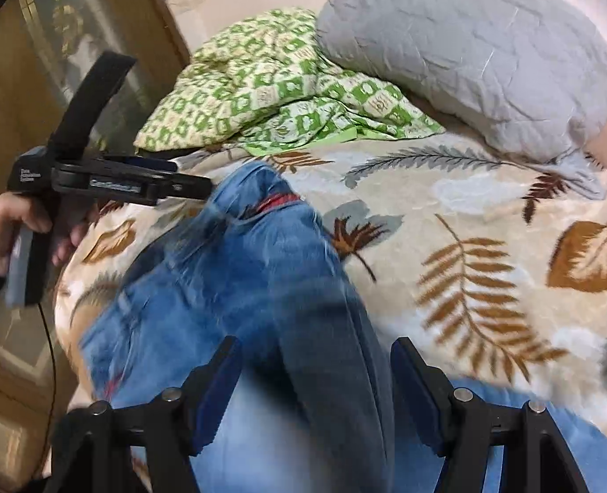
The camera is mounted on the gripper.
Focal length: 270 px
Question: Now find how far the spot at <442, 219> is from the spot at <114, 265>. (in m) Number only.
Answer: 0.480

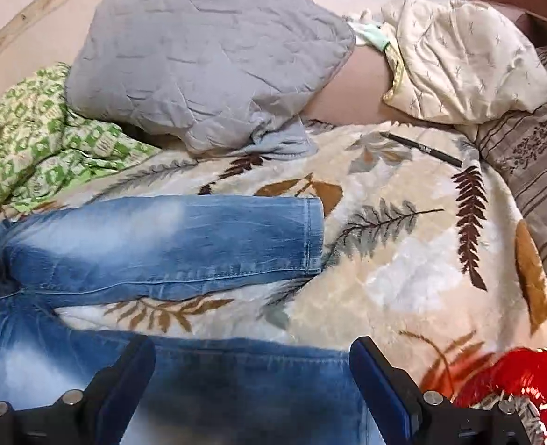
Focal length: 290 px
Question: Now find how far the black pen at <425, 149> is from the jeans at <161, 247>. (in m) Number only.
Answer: 0.432

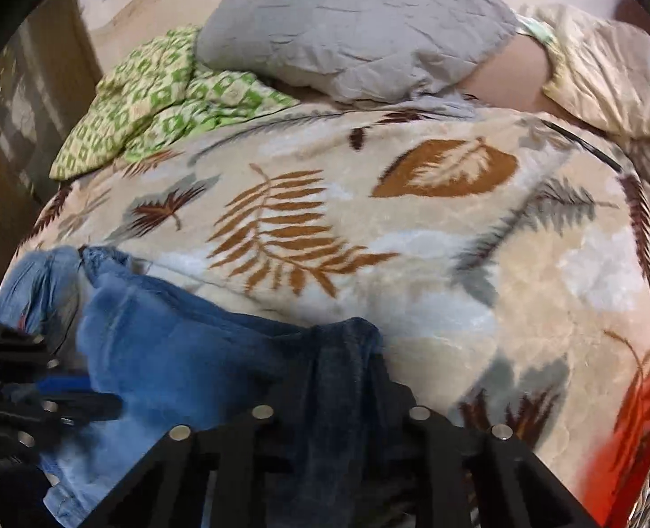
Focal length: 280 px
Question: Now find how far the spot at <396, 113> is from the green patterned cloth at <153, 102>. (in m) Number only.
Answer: 0.435

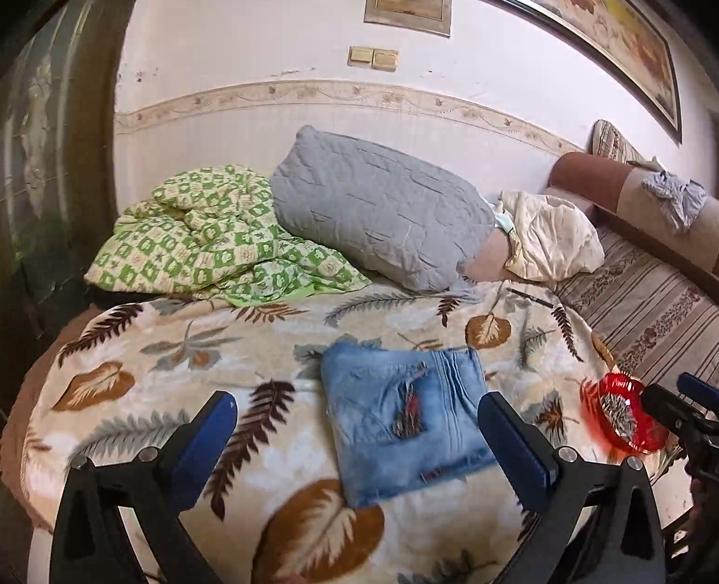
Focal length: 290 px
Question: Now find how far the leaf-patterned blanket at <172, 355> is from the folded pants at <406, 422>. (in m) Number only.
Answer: 0.380

